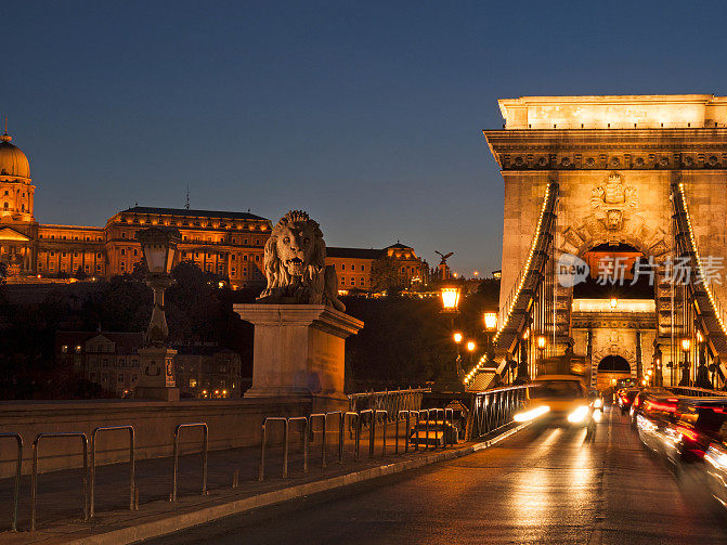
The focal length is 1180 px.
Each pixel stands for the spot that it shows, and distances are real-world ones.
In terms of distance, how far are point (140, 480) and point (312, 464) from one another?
4.09m

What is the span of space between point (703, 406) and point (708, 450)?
7.82ft

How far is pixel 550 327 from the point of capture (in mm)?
68314

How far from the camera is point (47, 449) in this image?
48.0 feet

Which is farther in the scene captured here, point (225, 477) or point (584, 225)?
point (584, 225)

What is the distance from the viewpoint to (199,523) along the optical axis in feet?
39.1

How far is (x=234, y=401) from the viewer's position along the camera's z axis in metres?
19.0

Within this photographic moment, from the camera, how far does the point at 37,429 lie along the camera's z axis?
14216 millimetres

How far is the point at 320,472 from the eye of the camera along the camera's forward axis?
1633cm

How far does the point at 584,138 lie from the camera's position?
68.6 metres

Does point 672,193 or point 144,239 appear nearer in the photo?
point 144,239

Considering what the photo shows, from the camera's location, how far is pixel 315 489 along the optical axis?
595 inches

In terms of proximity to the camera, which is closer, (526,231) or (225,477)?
(225,477)

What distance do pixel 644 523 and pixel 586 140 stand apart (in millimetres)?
57514

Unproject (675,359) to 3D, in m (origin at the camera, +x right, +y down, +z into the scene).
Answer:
(17.73, 4.93, 66.88)

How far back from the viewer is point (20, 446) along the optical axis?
10.0 metres

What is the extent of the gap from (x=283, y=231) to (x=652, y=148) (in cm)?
4982

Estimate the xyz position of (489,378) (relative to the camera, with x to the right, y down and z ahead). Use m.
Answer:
(4.63, 3.91, 43.32)

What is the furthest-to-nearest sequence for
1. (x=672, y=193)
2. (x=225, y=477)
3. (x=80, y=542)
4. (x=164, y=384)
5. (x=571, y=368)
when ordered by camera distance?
(x=672, y=193) > (x=571, y=368) > (x=164, y=384) > (x=225, y=477) > (x=80, y=542)

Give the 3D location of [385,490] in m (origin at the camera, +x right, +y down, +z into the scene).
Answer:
(0.29, 2.96, 15.99)

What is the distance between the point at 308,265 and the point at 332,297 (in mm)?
1426

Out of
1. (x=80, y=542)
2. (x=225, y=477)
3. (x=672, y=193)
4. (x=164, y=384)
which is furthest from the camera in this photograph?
(x=672, y=193)

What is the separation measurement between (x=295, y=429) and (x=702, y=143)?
51.5m
